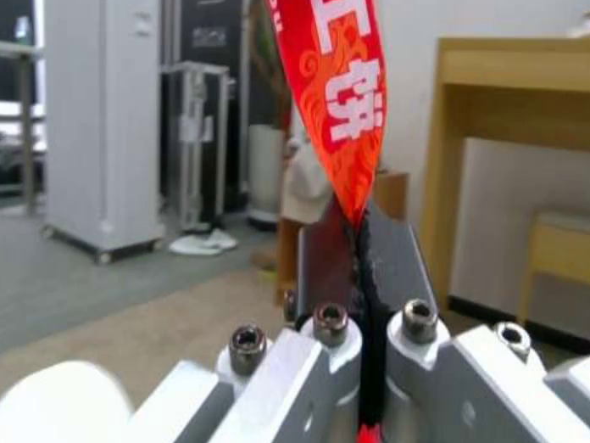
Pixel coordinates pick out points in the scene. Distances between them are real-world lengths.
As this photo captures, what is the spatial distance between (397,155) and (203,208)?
1.17m

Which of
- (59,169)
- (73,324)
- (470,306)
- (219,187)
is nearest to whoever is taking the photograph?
(73,324)

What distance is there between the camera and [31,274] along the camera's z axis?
174.1 cm

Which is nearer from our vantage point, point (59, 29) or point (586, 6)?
point (586, 6)

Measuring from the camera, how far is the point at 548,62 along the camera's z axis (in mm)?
1143

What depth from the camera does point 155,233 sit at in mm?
2093

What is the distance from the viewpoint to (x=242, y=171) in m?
2.84

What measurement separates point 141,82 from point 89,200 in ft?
1.56

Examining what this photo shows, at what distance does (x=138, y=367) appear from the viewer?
1.23m

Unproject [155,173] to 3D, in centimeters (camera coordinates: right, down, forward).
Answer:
(-68.1, -17.6, 205.4)

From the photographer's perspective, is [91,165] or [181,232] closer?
[91,165]

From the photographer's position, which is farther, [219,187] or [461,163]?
[219,187]

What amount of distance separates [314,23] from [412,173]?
178.5cm

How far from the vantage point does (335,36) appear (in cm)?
11.6

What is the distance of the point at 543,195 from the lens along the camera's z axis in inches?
60.76

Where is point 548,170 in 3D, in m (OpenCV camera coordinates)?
(0.968, -0.147, 1.528)

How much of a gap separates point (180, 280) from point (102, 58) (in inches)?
30.99

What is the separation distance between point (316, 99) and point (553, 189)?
1.71m

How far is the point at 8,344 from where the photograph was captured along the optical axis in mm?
1268

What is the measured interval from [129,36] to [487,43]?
1.48 m

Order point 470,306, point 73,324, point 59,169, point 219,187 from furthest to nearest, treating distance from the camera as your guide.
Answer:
point 219,187 → point 59,169 → point 470,306 → point 73,324

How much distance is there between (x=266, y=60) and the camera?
9.024ft

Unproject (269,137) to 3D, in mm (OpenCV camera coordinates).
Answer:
(-148, -382, 2535)
